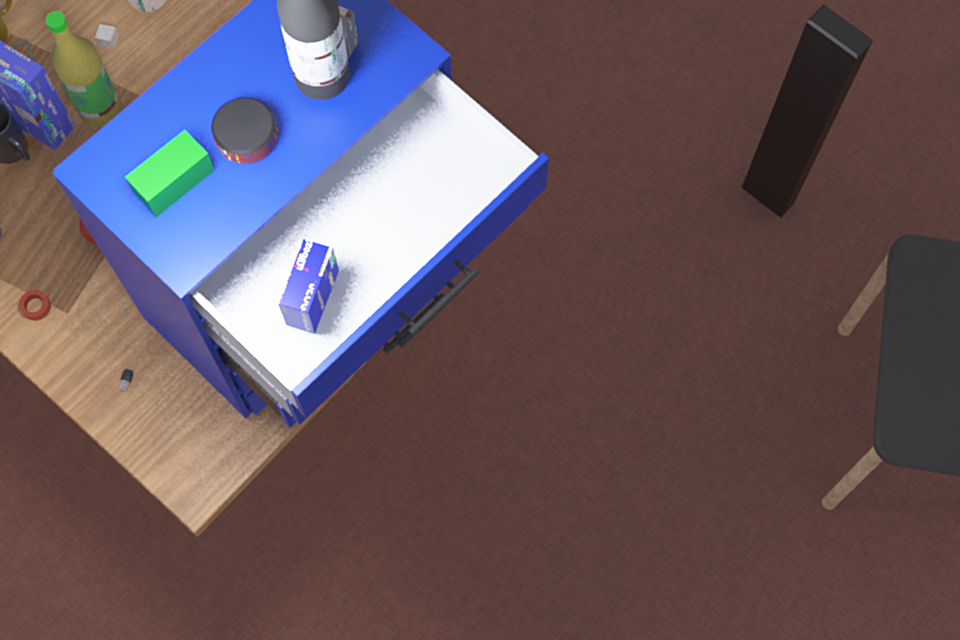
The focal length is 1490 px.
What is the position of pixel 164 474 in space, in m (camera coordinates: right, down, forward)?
(-0.513, 0.251, 2.417)

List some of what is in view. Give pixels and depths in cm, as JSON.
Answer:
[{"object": "box", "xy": [308, 286], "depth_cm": 194.8}, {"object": "mug", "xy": [11, 139], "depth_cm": 252.3}]

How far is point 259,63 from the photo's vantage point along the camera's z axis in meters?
2.033

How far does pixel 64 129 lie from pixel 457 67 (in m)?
1.055

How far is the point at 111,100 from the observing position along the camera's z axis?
2.578m

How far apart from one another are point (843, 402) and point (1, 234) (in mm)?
1706

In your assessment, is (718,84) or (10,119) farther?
(718,84)

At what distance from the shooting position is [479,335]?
10.358 feet

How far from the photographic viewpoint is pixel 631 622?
2.953 m

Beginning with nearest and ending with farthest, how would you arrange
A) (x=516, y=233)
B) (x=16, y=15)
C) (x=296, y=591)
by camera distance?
(x=16, y=15), (x=296, y=591), (x=516, y=233)

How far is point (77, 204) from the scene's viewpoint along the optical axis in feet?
6.640

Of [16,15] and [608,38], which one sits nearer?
[16,15]

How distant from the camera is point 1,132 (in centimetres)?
251.3

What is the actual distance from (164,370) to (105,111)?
476 millimetres

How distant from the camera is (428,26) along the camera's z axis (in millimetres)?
3411

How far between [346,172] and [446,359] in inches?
42.85

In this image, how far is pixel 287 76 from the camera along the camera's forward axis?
2.027 metres

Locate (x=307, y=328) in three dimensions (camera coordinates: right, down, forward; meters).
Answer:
(-0.232, 0.011, 1.999)
